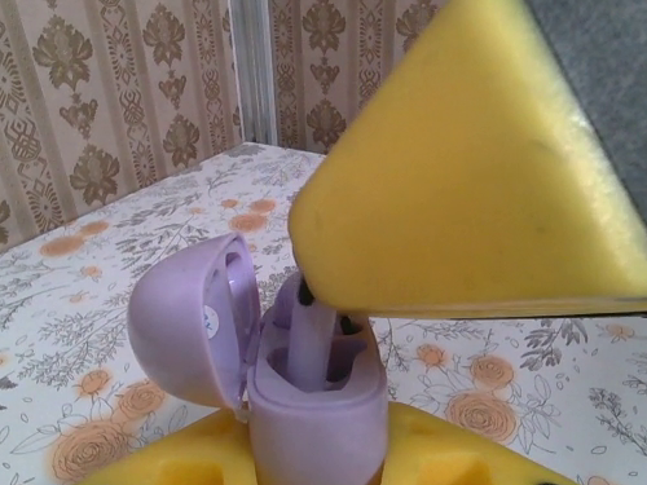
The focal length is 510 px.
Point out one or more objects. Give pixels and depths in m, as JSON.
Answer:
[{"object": "lilac oval plastic charging case", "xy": [313, 433], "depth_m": 0.064}]

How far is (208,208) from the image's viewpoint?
1.799 ft

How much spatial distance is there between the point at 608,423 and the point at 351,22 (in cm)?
55.9

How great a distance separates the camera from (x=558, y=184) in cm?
4.4

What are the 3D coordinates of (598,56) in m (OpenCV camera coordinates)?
(0.024, -0.016, 0.044)

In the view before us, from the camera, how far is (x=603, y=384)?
0.311 metres

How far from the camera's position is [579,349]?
1.113ft

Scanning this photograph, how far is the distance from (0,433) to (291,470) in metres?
0.297

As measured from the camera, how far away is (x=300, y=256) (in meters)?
0.066

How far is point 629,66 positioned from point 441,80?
0.016 meters

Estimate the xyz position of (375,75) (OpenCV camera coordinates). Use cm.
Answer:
(7.0, -22.3, 67.7)

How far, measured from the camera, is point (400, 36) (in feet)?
2.089

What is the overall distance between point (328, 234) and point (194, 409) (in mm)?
270

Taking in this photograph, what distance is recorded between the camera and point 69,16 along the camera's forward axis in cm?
51.9

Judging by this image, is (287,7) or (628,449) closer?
(628,449)

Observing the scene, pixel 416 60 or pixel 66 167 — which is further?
pixel 66 167

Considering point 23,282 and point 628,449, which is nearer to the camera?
point 628,449

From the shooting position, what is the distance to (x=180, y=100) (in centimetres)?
67.4
